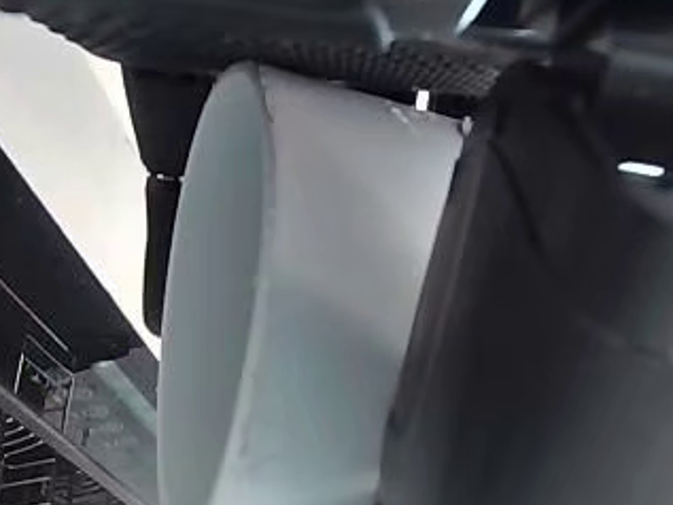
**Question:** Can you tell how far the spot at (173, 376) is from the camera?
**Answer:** 0.14 m or so.

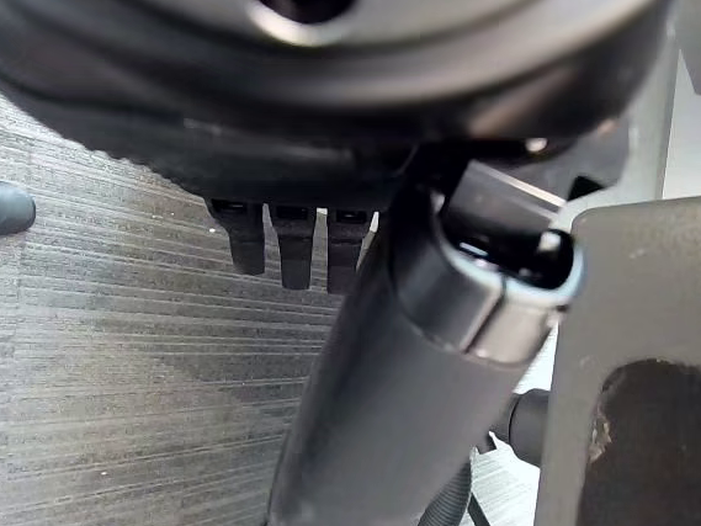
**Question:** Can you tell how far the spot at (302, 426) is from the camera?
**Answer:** 0.08 m or so.

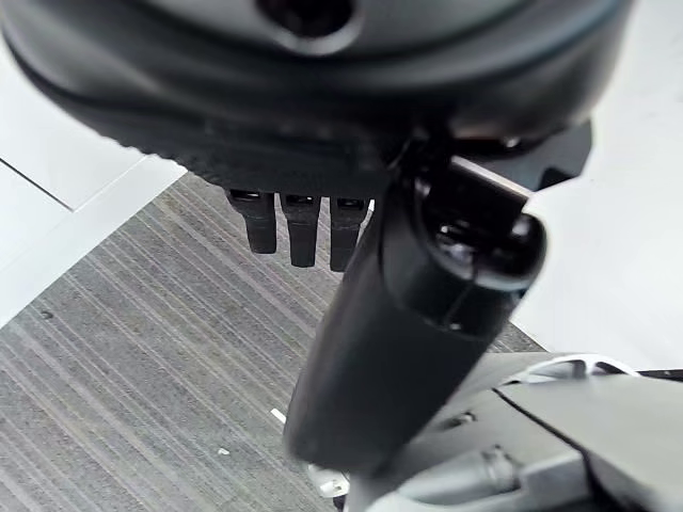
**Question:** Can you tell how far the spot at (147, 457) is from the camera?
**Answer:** 0.51 m or so.

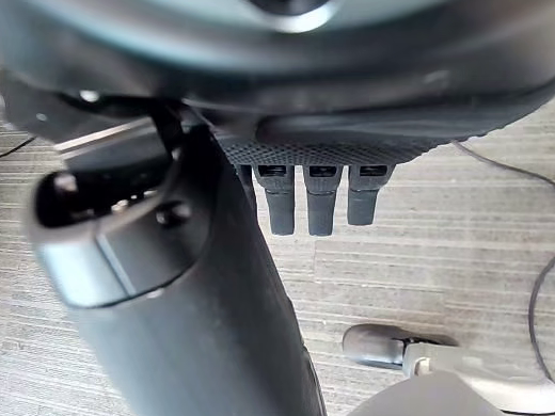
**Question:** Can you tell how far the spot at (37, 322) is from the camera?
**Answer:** 0.83 m or so.

